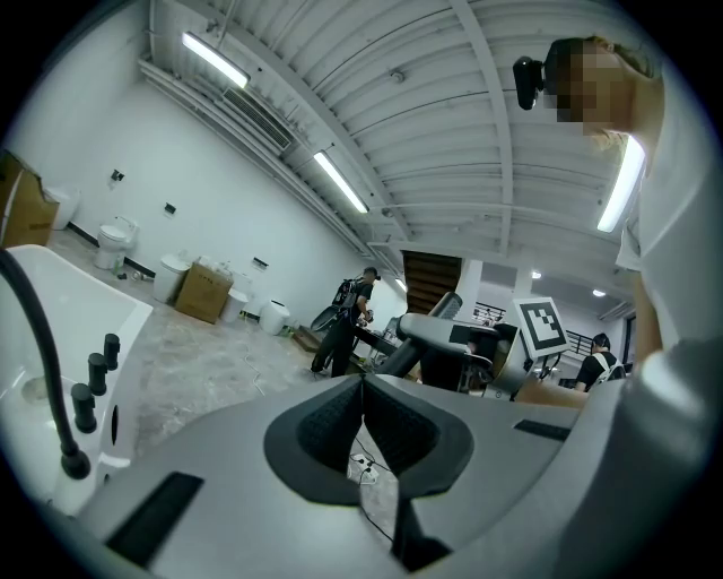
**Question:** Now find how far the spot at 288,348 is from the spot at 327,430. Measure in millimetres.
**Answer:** Close to 2954 millimetres.

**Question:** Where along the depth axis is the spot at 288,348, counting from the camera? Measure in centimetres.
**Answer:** Roughly 263.5 centimetres.

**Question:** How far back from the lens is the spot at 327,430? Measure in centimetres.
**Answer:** 7.8 centimetres.

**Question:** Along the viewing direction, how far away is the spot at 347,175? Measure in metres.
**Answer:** Around 2.520 metres.

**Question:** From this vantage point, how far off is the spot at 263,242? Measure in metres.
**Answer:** I'd say 2.888 metres.

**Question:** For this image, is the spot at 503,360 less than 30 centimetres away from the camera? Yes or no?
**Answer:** yes

